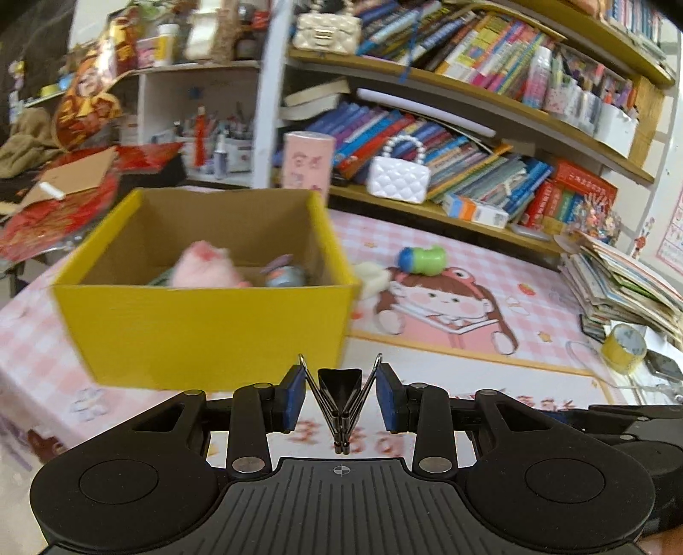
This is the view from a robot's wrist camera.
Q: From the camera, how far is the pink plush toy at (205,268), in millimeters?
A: 276
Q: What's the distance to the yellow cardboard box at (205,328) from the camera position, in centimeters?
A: 21.0
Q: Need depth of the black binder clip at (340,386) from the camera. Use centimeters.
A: 13.1
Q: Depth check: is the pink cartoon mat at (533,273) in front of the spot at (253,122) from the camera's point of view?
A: yep
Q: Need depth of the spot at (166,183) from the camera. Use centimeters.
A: 61.6
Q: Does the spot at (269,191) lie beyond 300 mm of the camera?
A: yep
